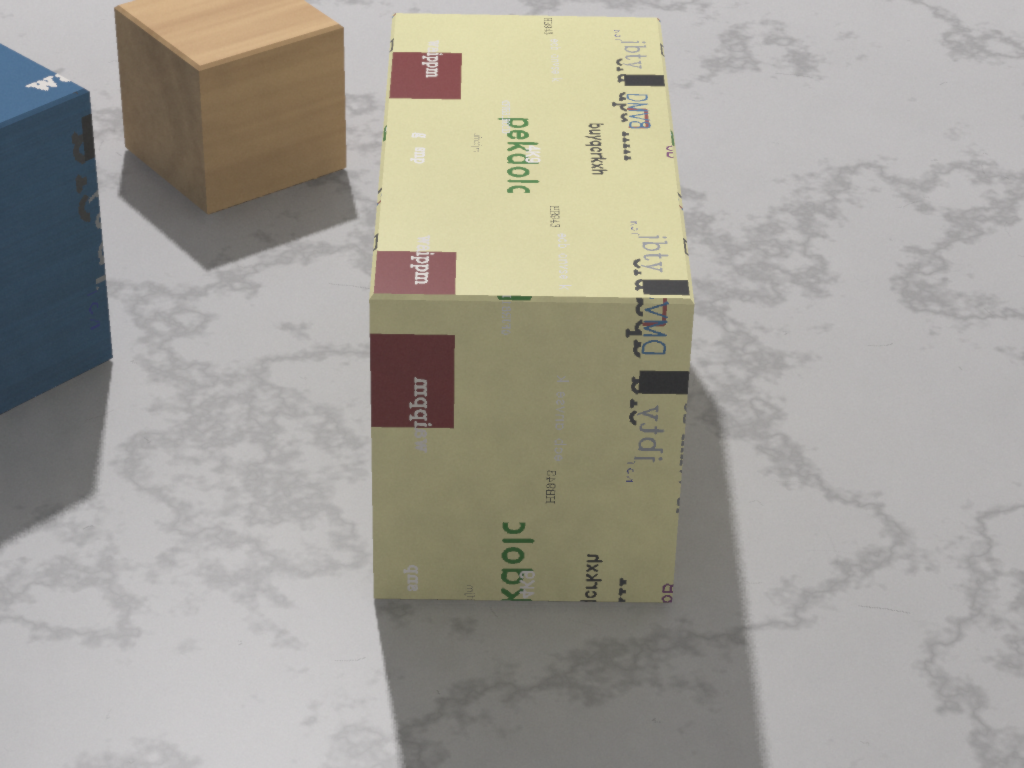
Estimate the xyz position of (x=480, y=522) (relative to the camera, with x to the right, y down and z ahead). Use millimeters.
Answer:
(-6, 27, 481)

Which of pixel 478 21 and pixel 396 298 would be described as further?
pixel 478 21

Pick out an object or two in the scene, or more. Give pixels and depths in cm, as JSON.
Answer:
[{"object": "box", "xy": [528, 313], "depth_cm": 45.3}]

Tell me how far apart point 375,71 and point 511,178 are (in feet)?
0.667

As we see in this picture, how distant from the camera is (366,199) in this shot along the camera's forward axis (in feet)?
2.045

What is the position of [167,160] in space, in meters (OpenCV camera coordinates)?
(-0.088, -0.057, 0.622)

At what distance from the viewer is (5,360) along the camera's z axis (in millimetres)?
536

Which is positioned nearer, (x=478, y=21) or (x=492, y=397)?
(x=492, y=397)

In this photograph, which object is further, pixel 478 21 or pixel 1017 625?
pixel 478 21

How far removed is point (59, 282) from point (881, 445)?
0.607 ft

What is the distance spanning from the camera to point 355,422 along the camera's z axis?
54.3 centimetres

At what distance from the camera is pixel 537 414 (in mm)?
466

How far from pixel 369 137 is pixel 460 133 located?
15.1cm

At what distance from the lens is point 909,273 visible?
23.59 inches

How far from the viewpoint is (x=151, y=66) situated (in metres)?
0.612

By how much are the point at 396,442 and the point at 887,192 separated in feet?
0.691

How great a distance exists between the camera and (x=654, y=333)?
17.93 inches

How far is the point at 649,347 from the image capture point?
45.7 centimetres
